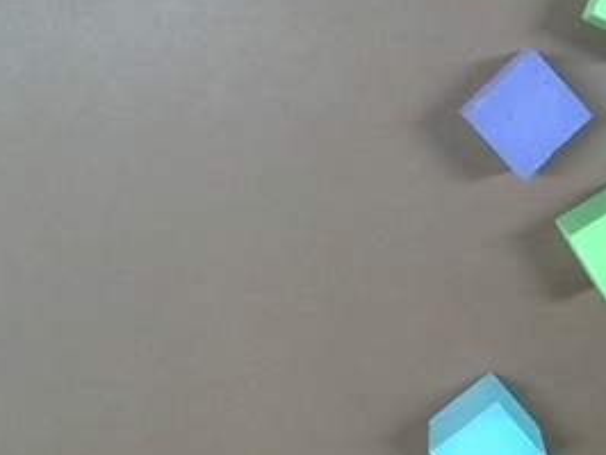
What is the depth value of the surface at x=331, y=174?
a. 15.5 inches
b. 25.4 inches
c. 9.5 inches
b. 25.4 inches
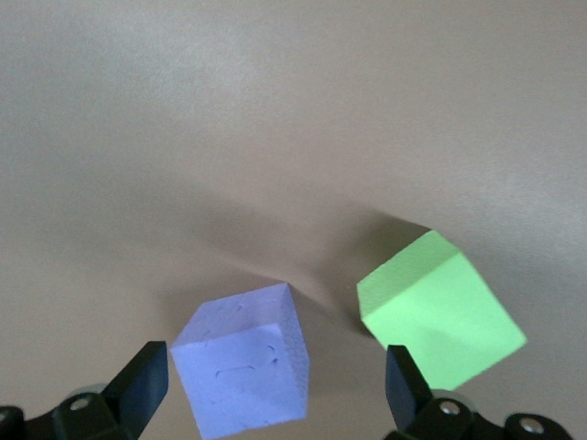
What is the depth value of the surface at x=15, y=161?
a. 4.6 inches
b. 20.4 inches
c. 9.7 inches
c. 9.7 inches
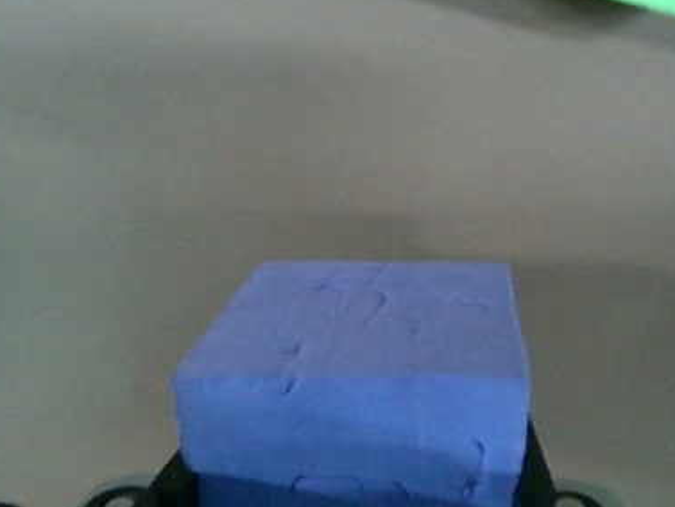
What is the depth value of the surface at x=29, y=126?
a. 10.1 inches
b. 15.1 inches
a. 10.1 inches
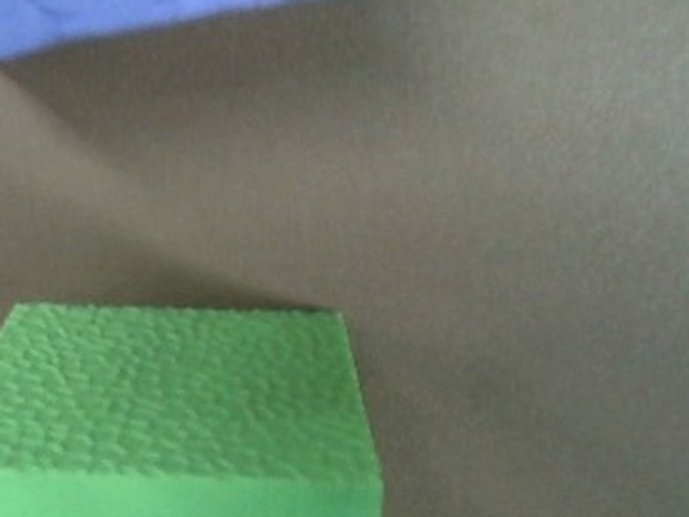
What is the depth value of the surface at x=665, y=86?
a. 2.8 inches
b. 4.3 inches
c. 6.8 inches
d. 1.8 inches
c. 6.8 inches
